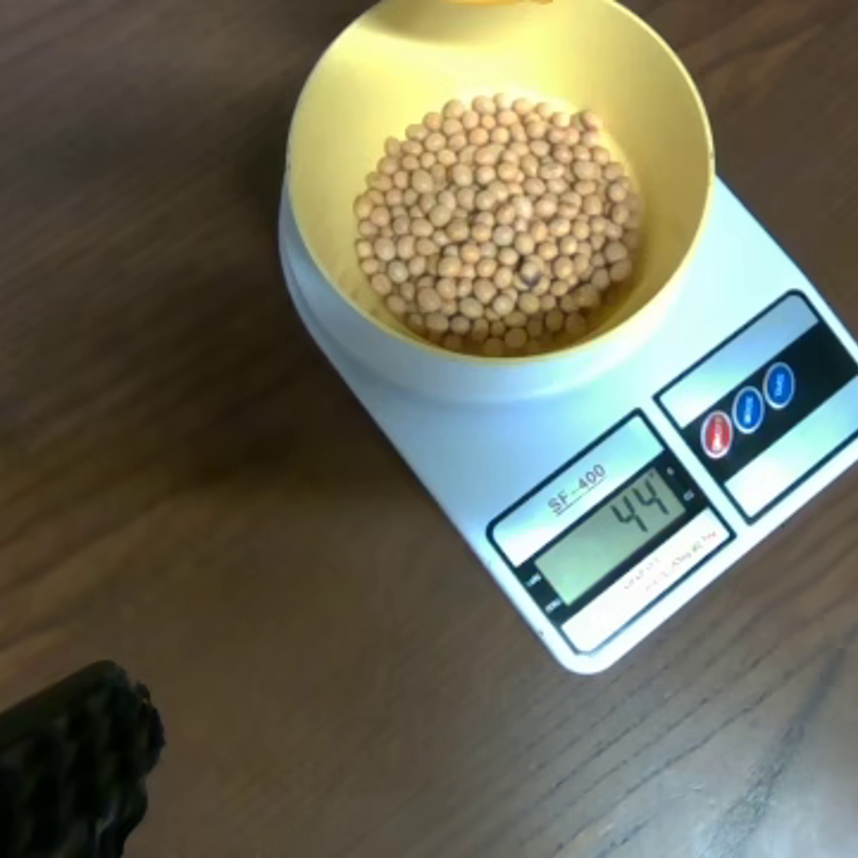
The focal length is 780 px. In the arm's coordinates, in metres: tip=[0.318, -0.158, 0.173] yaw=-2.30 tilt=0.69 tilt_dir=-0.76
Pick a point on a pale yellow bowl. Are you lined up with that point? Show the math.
Pale yellow bowl: pixel (566, 51)
Where the gripper would land, going straight down: (502, 648)
Error right in the image ~ 0.017 m
Error up in the image ~ 0.187 m
Image right, in the arm's axes = (cos(yaw), sin(yaw)) = (cos(-2.30), sin(-2.30)) = (-0.666, -0.746)
Image up, in the arm's axes = (-sin(yaw), cos(yaw)) = (0.746, -0.666)
Move = error right * image right + error up * image up = 0.017 * (-0.666, -0.746) + 0.187 * (0.746, -0.666) = (0.128, -0.137) m
New position = tip + move = (0.318, -0.158) + (0.128, -0.137) = (0.446, -0.295) m
Length of the move = sqrt(0.128**2 + (-0.137)**2) = 0.187 m
Lined up (within 0.02 m)? 0.187 >= 0.02, so no
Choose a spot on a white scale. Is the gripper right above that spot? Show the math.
White scale: pixel (613, 485)
Where the gripper would land, going straight down: (502, 648)
Error right in the image ~ 0.037 m
Error up in the image ~ 0.055 m
Image right, in the arm's axes = (cos(yaw), sin(yaw)) = (cos(-2.30), sin(-2.30)) = (-0.666, -0.746)
Image up, in the arm's axes = (-sin(yaw), cos(yaw)) = (0.746, -0.666)
Move = error right * image right + error up * image up = 0.037 * (-0.666, -0.746) + 0.055 * (0.746, -0.666) = (0.016, -0.064) m
New position = tip + move = (0.318, -0.158) + (0.016, -0.064) = (0.334, -0.222) m
Length of the move = sqrt(0.016**2 + (-0.064)**2) = 0.066 m
Lined up (within 0.02 m)? 0.066 >= 0.02, so no
